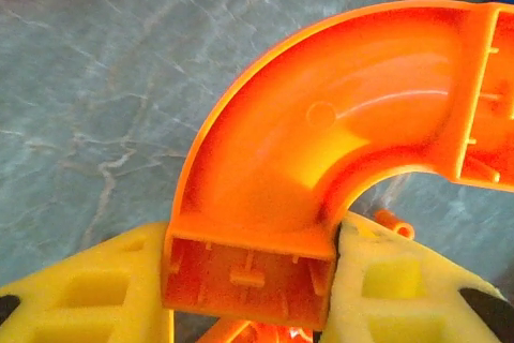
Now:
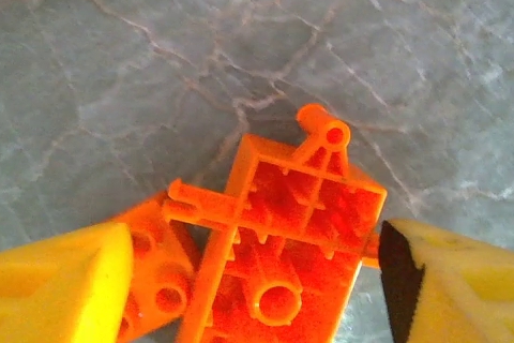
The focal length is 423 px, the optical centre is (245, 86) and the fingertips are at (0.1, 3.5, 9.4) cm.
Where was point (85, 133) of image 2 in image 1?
out of view
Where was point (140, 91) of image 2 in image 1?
[27, 180]
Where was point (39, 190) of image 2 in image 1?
out of view
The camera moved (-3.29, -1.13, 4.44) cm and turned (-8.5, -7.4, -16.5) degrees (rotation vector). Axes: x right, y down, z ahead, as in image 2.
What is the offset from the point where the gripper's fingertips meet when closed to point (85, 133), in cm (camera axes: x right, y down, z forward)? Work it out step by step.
Match in image 1: out of view, so can't triangulate
Depth ≈ 12.1 cm
Right of the camera = (x - centre x) · depth / focal length = (85 - 245) · 12.1 / 423 = -4.6 cm
Down from the camera = (y - centre y) · depth / focal length = (133 - 86) · 12.1 / 423 = 1.3 cm
From the fingertips = (right, down, depth) - fingertips = (-4.6, 1.3, 12.1) - (0.1, 3.5, 9.4) = (-4.7, -2.2, 2.7) cm
Would the fingertips close on that exact spot? no
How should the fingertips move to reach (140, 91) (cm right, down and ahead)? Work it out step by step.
Match in image 1: (27, 180)
Lens distortion: small
Without the rotation = (27, 180) rotated by (8.5, 7.4, 16.5) degrees = (86, 60)
Shift in x = 86 - 140 = -54 px
Pixels from centre = 86 - 245 = -159 px
Depth = (focal length · move right - pixels from centre · move ahead) / shift = (423 · (-3.29) - (-159) · 4.44) / (-54) = (-1391.67 - (-705.96)) / (-54) = -685.71 / (-54) = 12.7 cm
Right of the camera = (x - centre x) · depth / focal length = (140 - 245) · 12.7 / 423 = -3.2 cm
Down from the camera = (y - centre y) · depth / focal length = (91 - 86) · 12.7 / 423 = 0.2 cm
From the fingertips = (right, down, depth) - fingertips = (-3.2, 0.2, 12.7) - (0.1, 3.5, 9.4) = (-3.3, -3.3, 3.3) cm
Would the fingertips close on that exact spot? no
